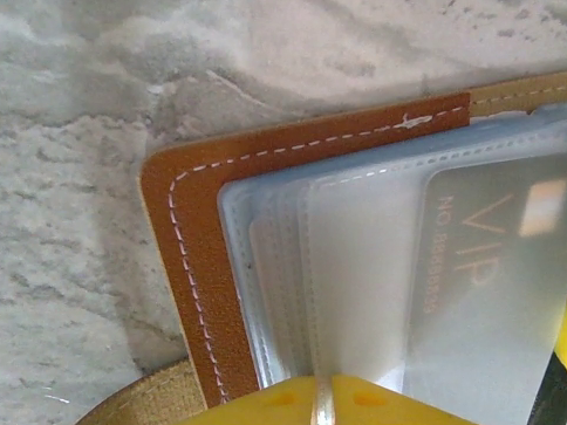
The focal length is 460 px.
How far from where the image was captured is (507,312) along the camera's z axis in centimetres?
8.9

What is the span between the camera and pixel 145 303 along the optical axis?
0.083 metres

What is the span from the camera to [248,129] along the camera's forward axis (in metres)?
0.075

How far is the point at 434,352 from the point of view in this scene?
8.9cm

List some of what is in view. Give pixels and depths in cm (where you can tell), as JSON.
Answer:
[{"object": "brown card holder", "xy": [188, 239], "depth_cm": 7.4}, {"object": "silvery VIP card", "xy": [486, 286], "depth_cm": 8.5}, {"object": "clear plastic sleeves", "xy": [346, 251]}]

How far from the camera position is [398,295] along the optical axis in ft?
0.268

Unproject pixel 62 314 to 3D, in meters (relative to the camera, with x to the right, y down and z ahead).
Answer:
(-0.037, 0.017, 0.079)

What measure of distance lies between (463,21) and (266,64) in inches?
1.38

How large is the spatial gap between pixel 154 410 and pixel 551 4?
10.6 cm

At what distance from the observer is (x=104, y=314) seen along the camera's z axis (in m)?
0.081

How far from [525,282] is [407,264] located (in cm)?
2.8

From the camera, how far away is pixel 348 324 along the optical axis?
0.081 m

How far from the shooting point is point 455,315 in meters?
0.087

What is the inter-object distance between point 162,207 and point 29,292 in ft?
0.087

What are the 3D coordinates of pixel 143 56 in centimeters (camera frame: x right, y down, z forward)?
(-1.9, -2.2, 6.6)
